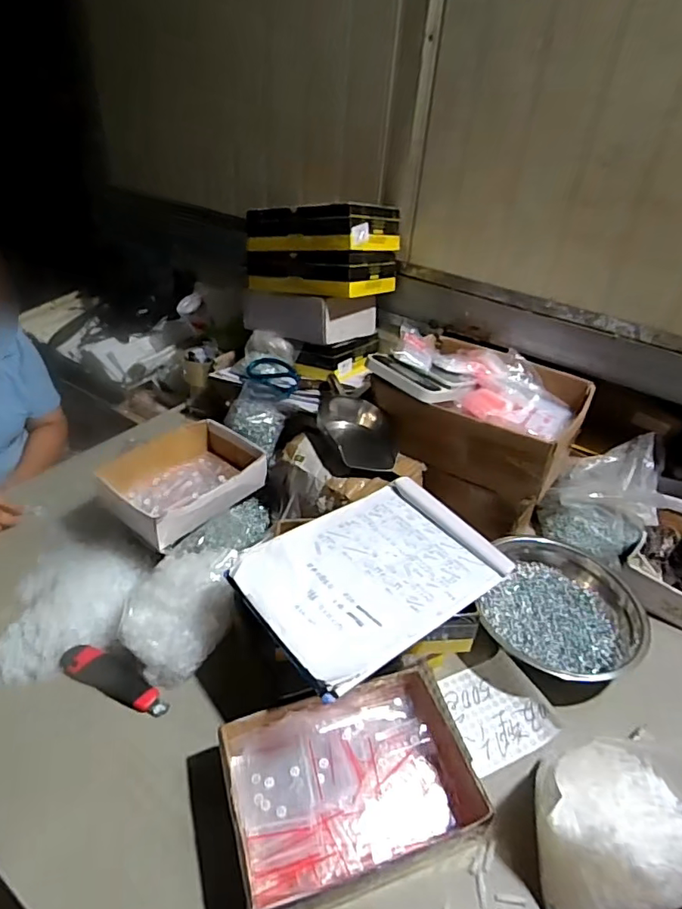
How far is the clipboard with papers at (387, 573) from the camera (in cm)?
68.1
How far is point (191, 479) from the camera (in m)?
0.84
